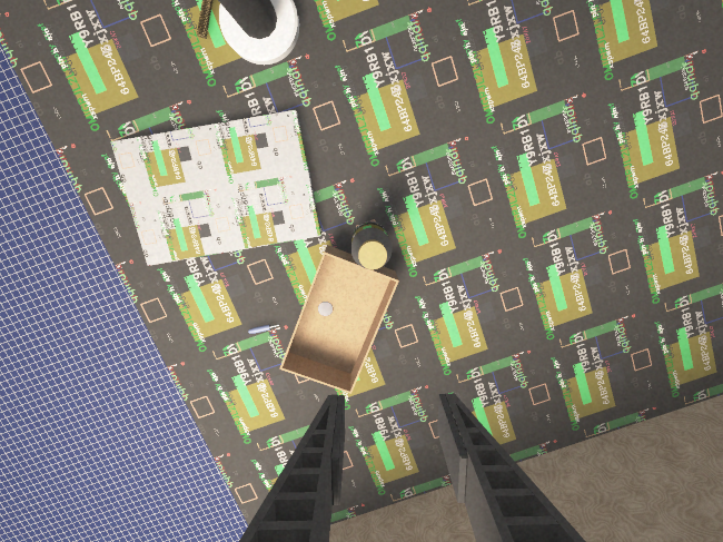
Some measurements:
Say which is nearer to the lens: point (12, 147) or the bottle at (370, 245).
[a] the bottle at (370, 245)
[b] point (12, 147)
a
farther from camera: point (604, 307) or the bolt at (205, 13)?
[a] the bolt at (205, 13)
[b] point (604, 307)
b
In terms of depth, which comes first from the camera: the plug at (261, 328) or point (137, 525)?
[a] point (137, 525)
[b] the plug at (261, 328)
b
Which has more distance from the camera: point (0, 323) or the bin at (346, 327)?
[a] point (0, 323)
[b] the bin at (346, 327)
a
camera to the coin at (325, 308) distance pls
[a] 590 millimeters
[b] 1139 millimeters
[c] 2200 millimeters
a
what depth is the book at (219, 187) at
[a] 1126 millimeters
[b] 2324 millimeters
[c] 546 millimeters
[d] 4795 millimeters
c
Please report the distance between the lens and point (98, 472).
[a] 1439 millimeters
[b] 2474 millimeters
a
